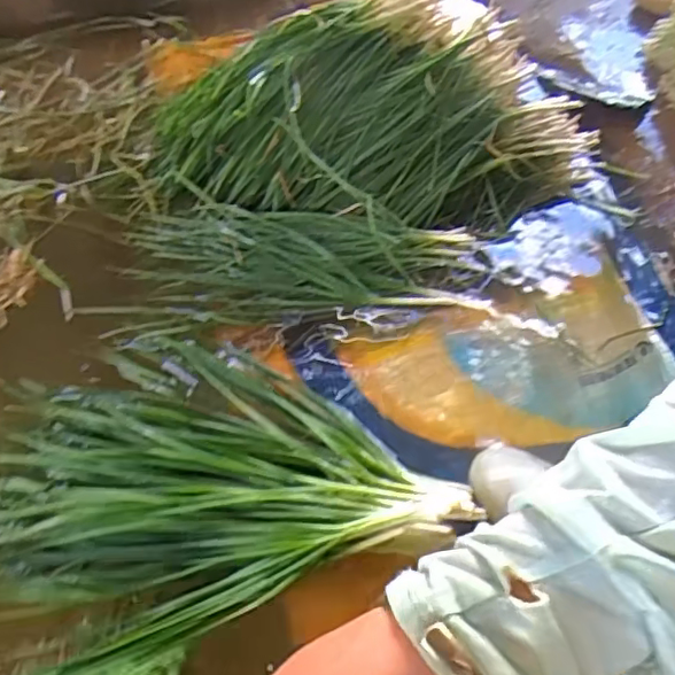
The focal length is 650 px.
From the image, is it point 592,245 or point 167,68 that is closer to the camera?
point 592,245

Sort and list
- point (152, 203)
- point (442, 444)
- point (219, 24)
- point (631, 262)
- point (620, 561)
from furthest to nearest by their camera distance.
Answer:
point (219, 24)
point (152, 203)
point (631, 262)
point (442, 444)
point (620, 561)

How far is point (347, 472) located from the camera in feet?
1.829

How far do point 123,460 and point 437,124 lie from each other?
1.638 ft

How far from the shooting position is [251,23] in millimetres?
1220

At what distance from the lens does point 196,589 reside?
1.628 ft

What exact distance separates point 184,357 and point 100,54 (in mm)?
668

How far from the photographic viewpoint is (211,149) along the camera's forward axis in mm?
785

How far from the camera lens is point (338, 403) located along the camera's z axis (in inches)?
24.48

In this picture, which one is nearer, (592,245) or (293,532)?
(293,532)

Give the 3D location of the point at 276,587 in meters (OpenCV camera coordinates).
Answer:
(-0.045, 0.183, 0.479)

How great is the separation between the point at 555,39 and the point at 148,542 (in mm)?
928

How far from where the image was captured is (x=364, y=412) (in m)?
0.621

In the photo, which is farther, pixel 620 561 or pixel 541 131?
pixel 541 131

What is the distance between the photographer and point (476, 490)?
22.14 inches

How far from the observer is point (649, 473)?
10.04 inches

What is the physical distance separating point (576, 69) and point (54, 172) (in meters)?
0.732

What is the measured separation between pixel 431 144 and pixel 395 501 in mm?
421

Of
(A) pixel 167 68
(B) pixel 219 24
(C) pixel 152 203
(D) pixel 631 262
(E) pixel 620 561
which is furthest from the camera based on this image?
(B) pixel 219 24

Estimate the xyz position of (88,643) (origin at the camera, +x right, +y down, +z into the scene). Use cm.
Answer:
(-18.7, 23.0, 49.1)

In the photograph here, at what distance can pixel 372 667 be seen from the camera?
0.221 m

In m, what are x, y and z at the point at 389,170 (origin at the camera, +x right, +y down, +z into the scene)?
(0.060, -0.191, 0.747)

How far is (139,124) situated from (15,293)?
32.5 cm
